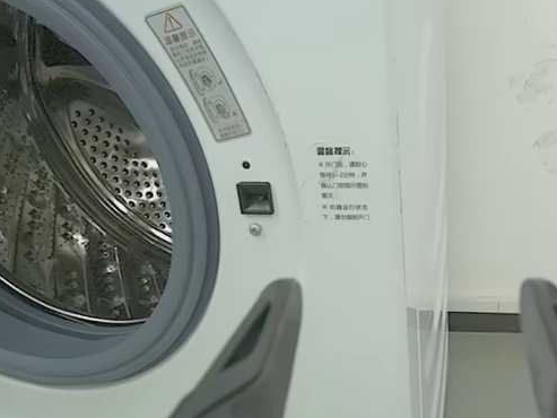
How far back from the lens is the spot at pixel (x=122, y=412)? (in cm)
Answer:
49.7 centimeters.
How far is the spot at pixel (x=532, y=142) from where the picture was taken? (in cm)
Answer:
The spot at pixel (x=532, y=142) sits about 83.9 centimeters away.
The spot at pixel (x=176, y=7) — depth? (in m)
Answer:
It's roughly 0.349 meters from the lens.
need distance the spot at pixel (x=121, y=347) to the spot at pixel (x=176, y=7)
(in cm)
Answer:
Estimated: 26.1 centimeters.
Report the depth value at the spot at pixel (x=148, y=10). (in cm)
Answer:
About 35.5 centimeters from the camera.
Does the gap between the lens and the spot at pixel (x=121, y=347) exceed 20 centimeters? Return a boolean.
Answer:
True
